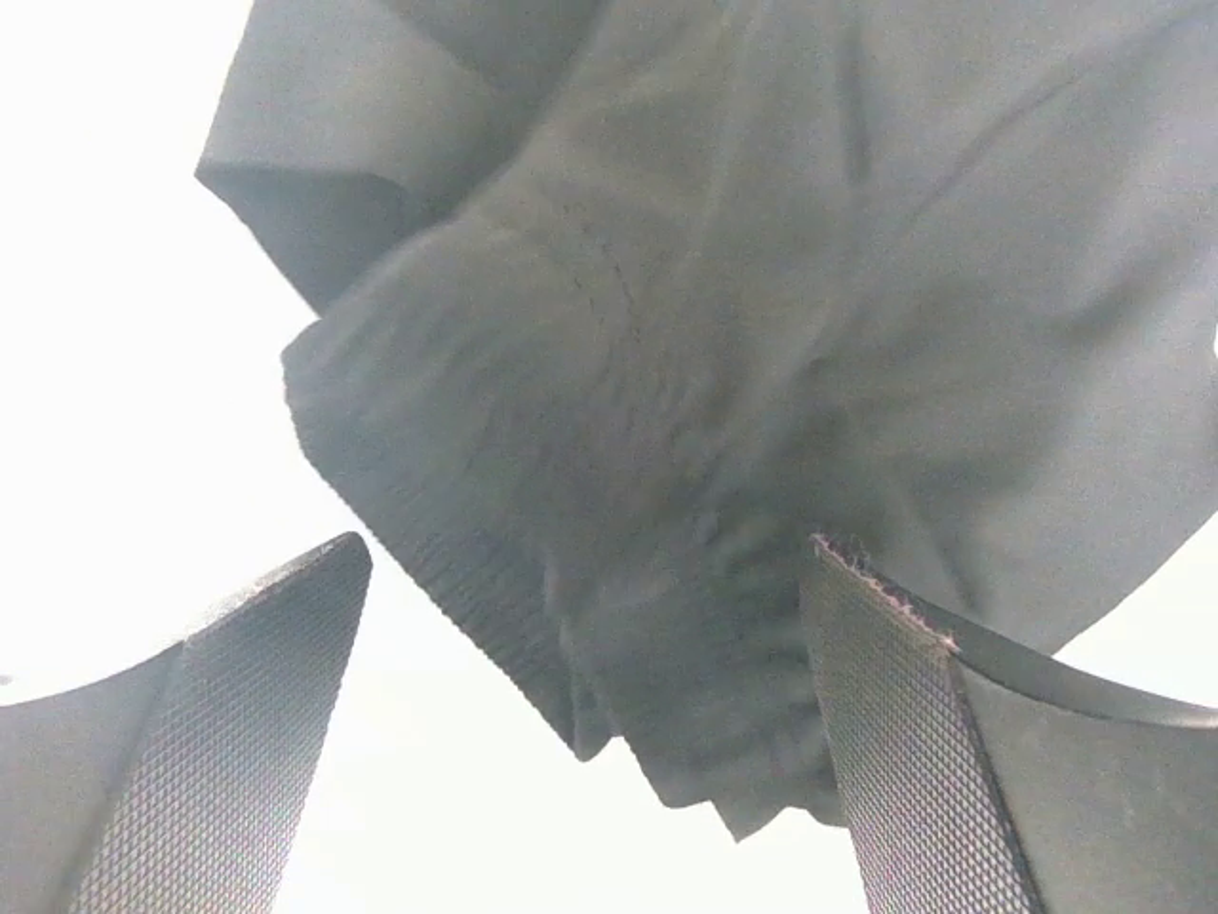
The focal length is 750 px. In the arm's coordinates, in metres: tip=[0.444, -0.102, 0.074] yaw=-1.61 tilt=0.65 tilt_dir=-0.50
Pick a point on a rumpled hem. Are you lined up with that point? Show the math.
Rumpled hem: at (724, 574)
Where the gripper would land, going straight down: (518, 460)
Error right in the image ≈ 0.028 m
Error up in the image ≈ -0.006 m
Image right, in the arm's axes = (cos(yaw), sin(yaw)) = (cos(-1.61), sin(-1.61)) = (-0.039, -0.999)
Image up, in the arm's axes = (-sin(yaw), cos(yaw)) = (0.999, -0.039)
Move = error right × image right + error up × image up = 0.028 × (-0.039, -0.999) + (-0.006) × (0.999, -0.039) = (-0.007, -0.028) m
Goal = tip + move = (0.444, -0.102) + (-0.007, -0.028) = (0.437, -0.130) m
Distance to move = √((-0.007)² + (-0.028)²) = 0.029 m
Lined up (within 0.02 m)? 0.029 ≥ 0.02, so no
